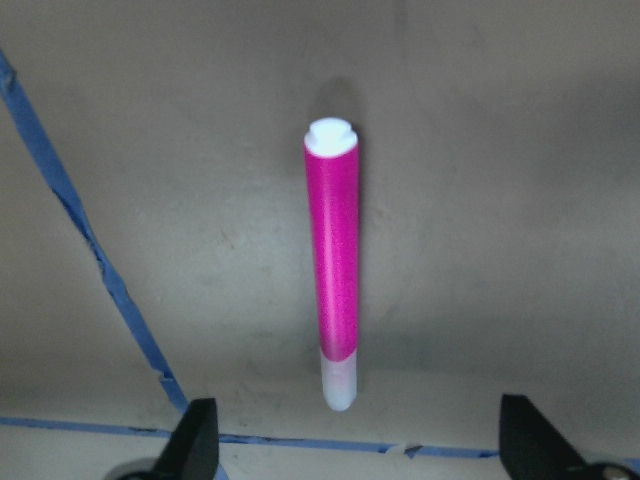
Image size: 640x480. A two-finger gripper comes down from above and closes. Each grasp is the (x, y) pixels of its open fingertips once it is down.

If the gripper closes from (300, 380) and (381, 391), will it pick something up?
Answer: No

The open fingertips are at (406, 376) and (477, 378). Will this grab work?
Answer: No

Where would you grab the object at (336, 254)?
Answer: [[287, 283], [386, 289]]

